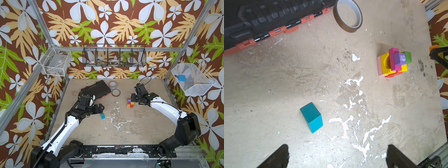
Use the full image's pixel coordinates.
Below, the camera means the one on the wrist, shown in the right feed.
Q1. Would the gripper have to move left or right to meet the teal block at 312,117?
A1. left

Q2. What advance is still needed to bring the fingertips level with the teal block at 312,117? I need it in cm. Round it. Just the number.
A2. 11

